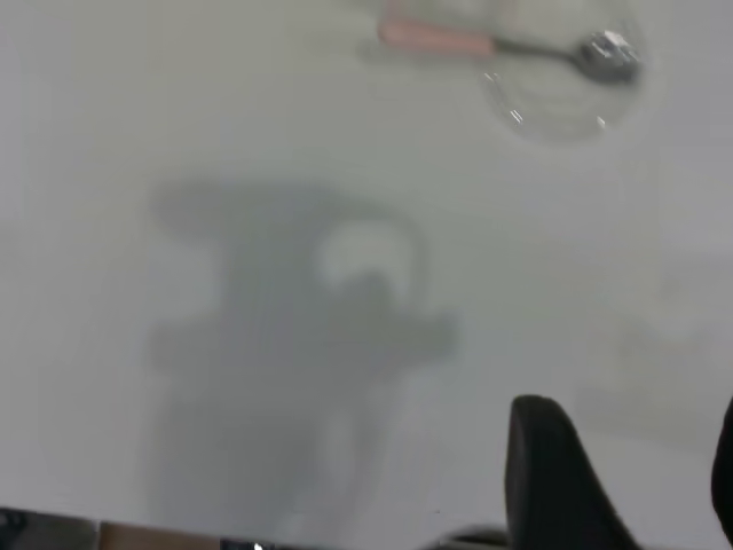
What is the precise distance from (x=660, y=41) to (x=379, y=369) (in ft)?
0.770

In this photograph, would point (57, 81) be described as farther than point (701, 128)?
No

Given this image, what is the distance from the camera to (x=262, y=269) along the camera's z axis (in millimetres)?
368

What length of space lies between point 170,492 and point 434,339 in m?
0.161

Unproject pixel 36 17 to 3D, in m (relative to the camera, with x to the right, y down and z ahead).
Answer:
(-0.167, -0.131, 0.349)

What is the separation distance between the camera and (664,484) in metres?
0.401

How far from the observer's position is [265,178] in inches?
14.39

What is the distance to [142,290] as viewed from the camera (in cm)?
36.2

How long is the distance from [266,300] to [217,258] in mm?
34

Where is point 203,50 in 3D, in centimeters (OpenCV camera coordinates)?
(-8.7, -11.8, 35.9)

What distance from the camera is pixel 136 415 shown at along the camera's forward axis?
0.365 meters

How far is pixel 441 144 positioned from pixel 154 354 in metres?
0.187

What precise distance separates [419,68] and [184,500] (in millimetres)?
259

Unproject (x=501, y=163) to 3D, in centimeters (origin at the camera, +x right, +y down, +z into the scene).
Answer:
(6.8, -6.5, 37.9)

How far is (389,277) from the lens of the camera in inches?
14.80

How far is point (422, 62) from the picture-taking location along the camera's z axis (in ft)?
1.220

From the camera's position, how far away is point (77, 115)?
0.353 metres

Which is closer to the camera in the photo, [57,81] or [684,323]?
[57,81]

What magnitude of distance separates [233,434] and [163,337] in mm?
63

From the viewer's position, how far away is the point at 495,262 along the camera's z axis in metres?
0.382
